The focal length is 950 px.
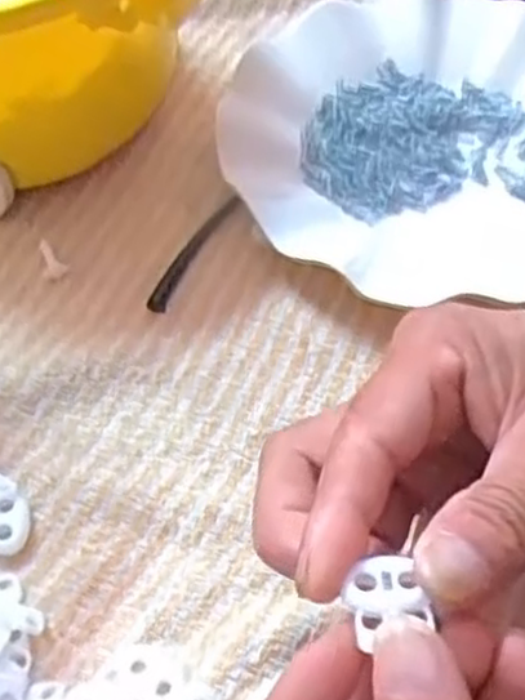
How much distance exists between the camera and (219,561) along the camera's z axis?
1.036 feet

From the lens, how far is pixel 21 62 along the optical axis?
335mm

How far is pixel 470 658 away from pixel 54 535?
0.153 meters

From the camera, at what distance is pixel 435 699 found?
0.206 m

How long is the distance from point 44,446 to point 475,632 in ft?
0.573

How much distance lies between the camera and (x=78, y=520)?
12.76 inches

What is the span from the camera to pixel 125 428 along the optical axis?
0.345 meters

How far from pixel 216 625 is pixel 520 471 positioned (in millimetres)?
118

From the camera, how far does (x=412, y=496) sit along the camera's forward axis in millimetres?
285

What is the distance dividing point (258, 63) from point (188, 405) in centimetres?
16.9

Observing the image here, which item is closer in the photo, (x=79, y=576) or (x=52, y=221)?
(x=79, y=576)

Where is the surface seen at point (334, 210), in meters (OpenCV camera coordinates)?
(0.030, -0.058, 0.398)

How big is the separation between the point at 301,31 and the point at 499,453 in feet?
0.877

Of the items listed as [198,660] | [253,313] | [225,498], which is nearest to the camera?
[198,660]

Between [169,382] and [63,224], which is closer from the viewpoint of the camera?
[169,382]

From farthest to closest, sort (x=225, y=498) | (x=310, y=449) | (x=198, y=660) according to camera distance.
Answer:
1. (x=225, y=498)
2. (x=198, y=660)
3. (x=310, y=449)

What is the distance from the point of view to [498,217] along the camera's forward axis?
1.314ft

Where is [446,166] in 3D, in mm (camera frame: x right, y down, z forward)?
(81, -80, 413)

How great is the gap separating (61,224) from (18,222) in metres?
0.017

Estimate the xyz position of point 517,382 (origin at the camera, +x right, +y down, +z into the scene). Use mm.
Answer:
(67, 9, 250)

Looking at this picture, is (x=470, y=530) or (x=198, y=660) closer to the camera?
(x=470, y=530)

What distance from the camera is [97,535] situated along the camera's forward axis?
0.321m

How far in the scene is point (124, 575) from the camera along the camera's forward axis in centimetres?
31.4
